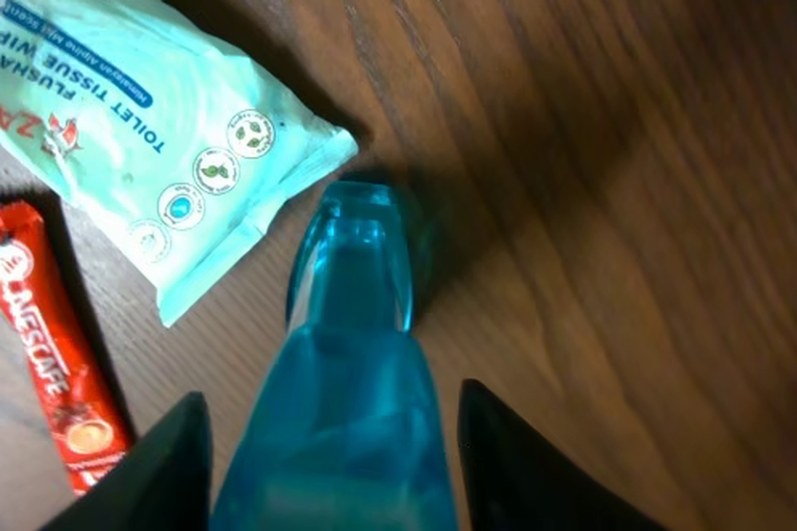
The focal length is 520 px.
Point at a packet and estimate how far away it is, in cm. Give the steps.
Location: (154, 124)
Edges: (37, 175), (176, 13)
Apparent size = sqrt((176 - 37)**2 + (175 - 13)**2) = 213 px
True size ~ 6.4 cm
Depth = focal length * true size / apparent size = 520 * 6.4 / 213 = 15.6 cm
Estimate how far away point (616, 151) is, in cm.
17.5
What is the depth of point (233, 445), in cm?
22.9
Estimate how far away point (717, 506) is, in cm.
23.1
